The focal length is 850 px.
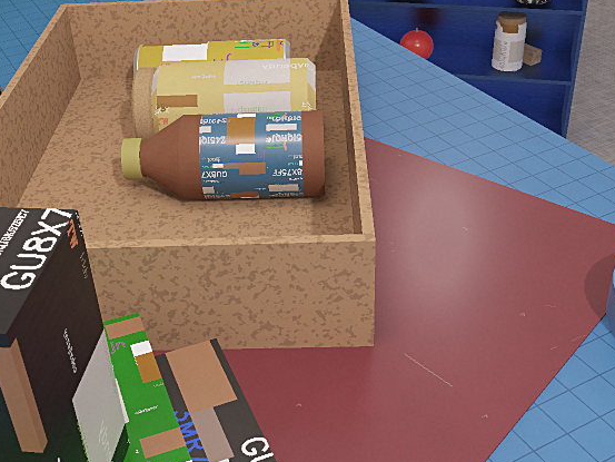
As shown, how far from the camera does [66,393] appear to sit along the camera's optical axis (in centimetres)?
30.6

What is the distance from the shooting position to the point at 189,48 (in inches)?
28.33

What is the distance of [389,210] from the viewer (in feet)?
1.989

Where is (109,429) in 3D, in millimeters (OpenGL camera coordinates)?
(-84, -83, -356)

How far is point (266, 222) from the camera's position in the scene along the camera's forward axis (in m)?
0.595

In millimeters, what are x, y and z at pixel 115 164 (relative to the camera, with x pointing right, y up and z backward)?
(-153, 53, -668)

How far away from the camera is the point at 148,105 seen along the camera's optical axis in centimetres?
63.4

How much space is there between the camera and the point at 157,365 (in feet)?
1.401

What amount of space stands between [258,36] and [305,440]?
0.446 metres

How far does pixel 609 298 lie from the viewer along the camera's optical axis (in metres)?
0.502

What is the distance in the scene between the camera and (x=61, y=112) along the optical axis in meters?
0.737

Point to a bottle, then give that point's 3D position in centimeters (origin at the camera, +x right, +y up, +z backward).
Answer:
[234,155], at (-5.0, 5.2, -58.0)

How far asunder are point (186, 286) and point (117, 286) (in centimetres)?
3.8

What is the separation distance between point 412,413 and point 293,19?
0.434 metres
